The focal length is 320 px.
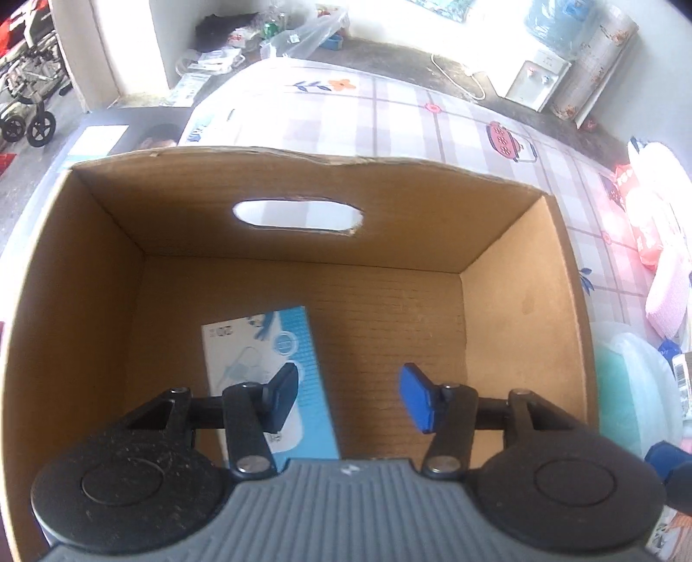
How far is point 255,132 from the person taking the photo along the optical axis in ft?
0.983

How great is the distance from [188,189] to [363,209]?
10.4 cm

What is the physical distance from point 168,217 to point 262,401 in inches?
6.07

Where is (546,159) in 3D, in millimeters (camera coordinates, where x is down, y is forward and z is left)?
(-185, 351, -264)

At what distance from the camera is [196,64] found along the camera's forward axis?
100.3cm

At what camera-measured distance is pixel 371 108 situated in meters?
0.332

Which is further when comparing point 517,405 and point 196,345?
point 196,345

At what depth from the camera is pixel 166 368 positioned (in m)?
0.200

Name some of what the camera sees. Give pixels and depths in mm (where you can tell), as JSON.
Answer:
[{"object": "green bag", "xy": [627, 389]}, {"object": "red-and-white pack", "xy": [640, 208]}, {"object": "pink soft roll", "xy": [668, 298]}, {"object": "flat blue-and-white pack", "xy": [277, 346], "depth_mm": 190}, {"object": "water dispenser", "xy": [541, 78]}, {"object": "wheelchair", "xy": [26, 108]}]

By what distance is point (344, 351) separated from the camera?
222mm

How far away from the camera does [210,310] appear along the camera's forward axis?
219mm

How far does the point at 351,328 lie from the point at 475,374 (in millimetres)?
97

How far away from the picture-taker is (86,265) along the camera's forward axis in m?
0.149

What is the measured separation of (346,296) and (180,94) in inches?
49.00

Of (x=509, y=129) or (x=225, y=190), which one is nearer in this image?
(x=225, y=190)

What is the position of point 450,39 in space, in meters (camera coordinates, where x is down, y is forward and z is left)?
(-1.288, 1.186, -0.502)

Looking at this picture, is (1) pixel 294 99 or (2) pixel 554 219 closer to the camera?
(2) pixel 554 219

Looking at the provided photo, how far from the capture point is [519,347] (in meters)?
0.172
